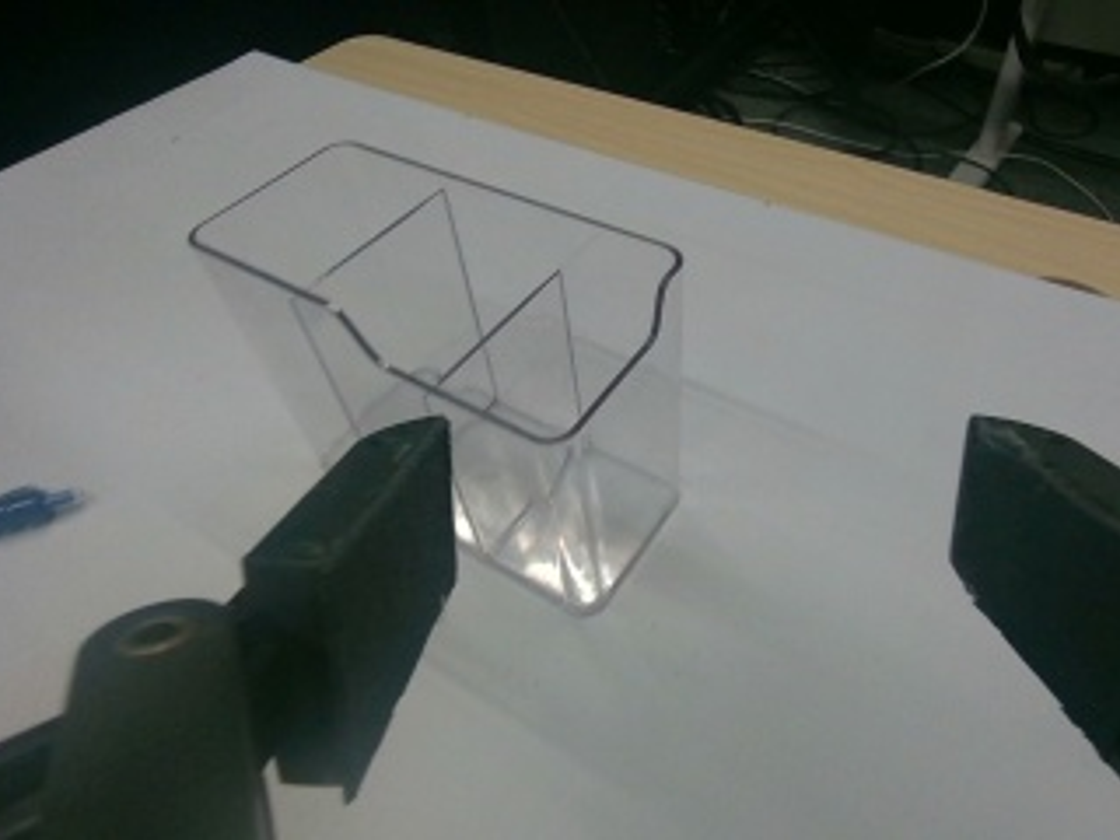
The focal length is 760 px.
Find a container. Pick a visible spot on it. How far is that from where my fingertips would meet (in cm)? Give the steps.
Where the fingertips would meet: pixel (695, 477), depth ≈ 11.2 cm
Container: pixel (432, 295), depth ≈ 23.7 cm
Ahead = object depth - fingertip depth = 23.7 - 11.2 = 12.5 cm
Right of the fingertips ≈ -7.2 cm
Down from the fingertips ≈ -4.7 cm
Distance = √(ahead² + right² + down²) = √(12.5² + (-7.2)² + (-4.7)²) = 15.2 cm
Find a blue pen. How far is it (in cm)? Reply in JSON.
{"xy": [26, 509], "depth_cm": 26.3}
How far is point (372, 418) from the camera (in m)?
0.219
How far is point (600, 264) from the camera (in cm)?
21.1
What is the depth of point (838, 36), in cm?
154.8
